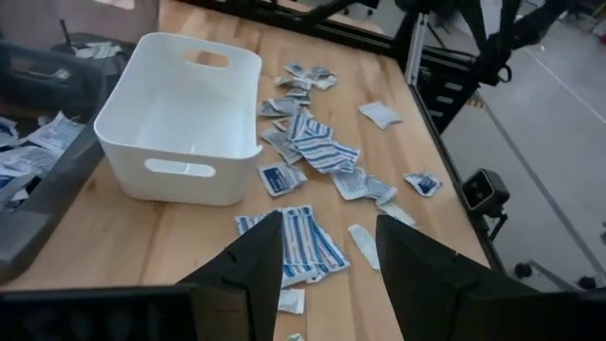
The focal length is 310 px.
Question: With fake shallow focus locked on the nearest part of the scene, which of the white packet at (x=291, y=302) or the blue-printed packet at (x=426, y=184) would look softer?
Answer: the blue-printed packet

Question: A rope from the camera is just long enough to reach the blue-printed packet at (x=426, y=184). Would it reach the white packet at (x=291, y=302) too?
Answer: yes

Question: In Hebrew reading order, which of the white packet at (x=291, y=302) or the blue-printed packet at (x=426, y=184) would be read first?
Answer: the blue-printed packet

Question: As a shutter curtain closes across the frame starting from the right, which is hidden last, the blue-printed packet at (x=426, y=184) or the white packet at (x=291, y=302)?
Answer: the white packet

